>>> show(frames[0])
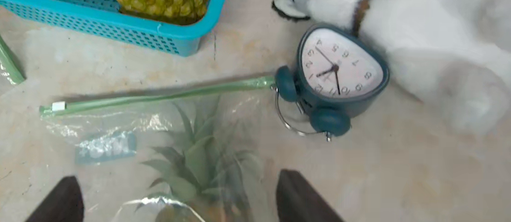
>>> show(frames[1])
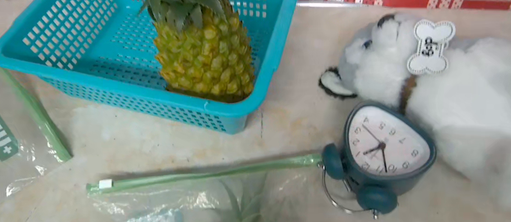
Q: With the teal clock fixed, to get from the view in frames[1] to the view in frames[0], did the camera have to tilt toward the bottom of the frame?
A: yes
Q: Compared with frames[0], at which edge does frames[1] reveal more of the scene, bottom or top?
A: top
